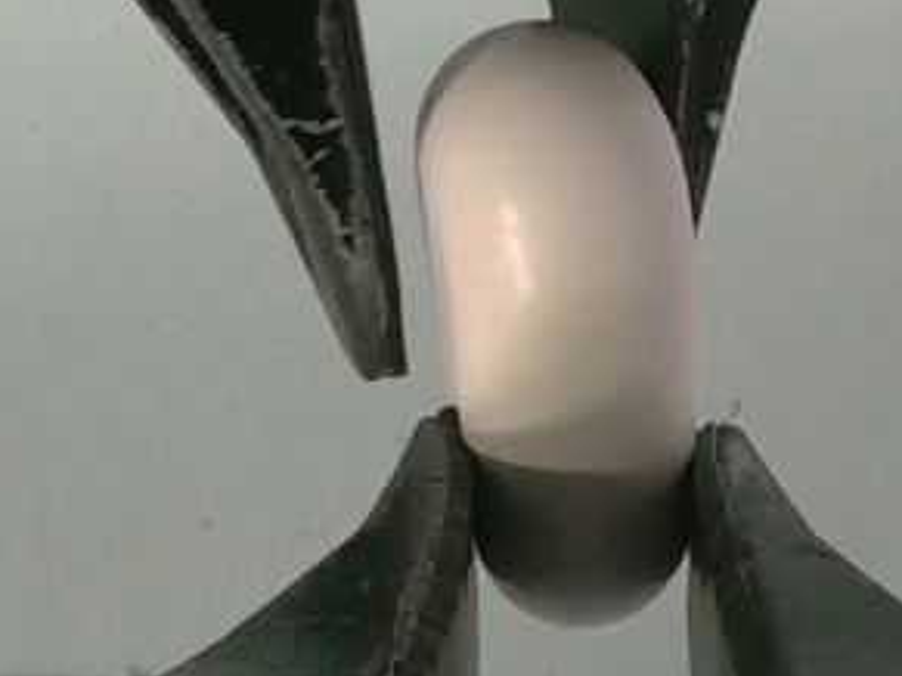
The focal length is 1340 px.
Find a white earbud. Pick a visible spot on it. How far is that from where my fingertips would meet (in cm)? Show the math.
Where the fingertips would meet: pixel (598, 448), depth ≈ 14.9 cm
White earbud: pixel (550, 162), depth ≈ 12.0 cm
Ahead = object depth - fingertip depth = 12.0 - 14.9 = -2.9 cm
Right of the fingertips ≈ -0.4 cm
Down from the fingertips ≈ -2.9 cm
Distance = √(ahead² + right² + down²) = √((-2.9)² + (-0.4)² + (-2.9)²) = 4.1 cm
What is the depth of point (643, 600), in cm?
14.1
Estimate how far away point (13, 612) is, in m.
0.383
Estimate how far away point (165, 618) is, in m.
0.390
